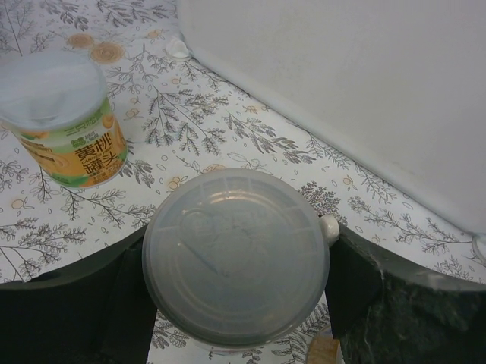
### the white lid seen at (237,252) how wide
0.061 m

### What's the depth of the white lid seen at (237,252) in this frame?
0.096 m

